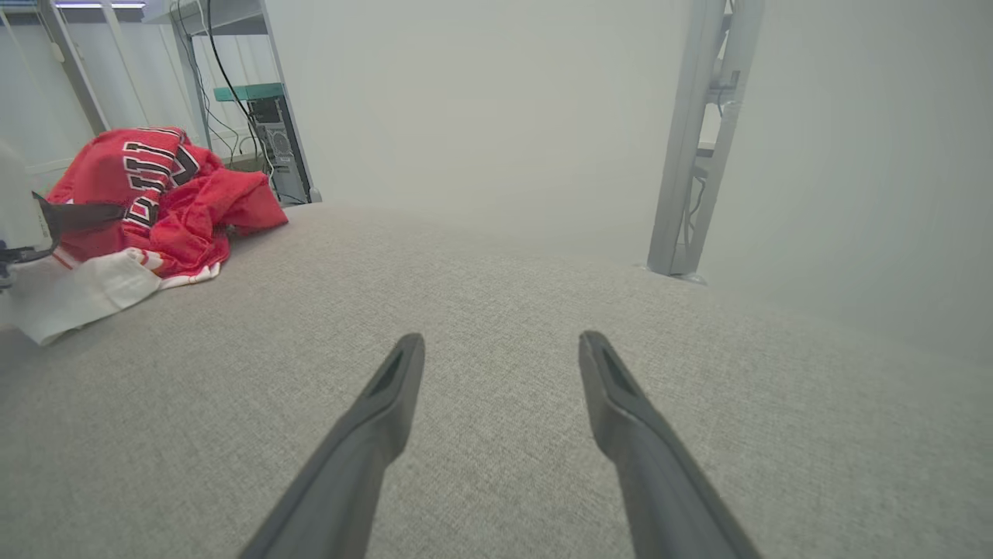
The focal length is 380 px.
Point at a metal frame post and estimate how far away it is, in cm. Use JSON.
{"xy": [690, 154], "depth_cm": 49.7}
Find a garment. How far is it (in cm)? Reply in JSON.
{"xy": [164, 199], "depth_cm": 31.2}
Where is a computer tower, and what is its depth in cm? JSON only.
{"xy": [275, 147], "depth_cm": 159.9}
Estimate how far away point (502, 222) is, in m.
0.732
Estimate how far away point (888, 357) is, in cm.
20.7
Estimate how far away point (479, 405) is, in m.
0.176
